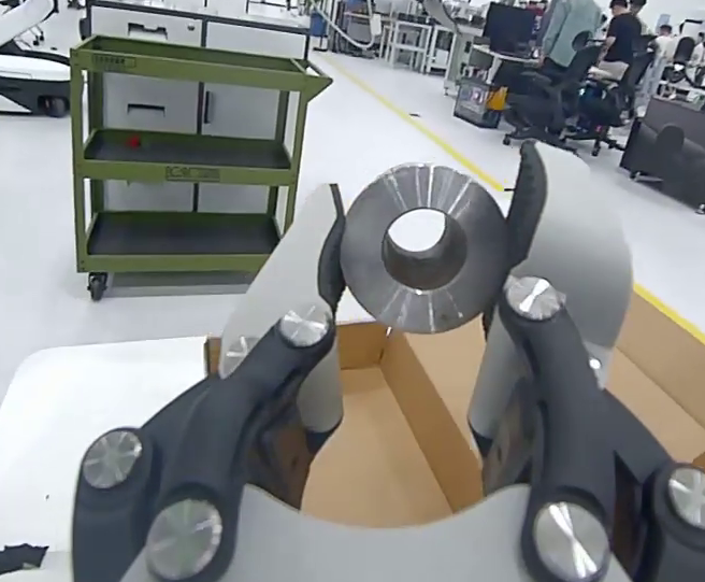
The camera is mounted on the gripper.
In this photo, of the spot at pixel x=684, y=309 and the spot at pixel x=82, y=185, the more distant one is the spot at pixel x=684, y=309.
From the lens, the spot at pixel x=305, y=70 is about 1.53 metres away.
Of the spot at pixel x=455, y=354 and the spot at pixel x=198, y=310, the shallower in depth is the spot at pixel x=455, y=354.
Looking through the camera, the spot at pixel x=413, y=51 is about 5.55 metres away.
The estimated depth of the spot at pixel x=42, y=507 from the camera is 0.48 metres.
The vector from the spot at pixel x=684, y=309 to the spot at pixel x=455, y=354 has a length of 2.03 metres.
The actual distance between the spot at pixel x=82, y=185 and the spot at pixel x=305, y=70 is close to 0.72 metres.
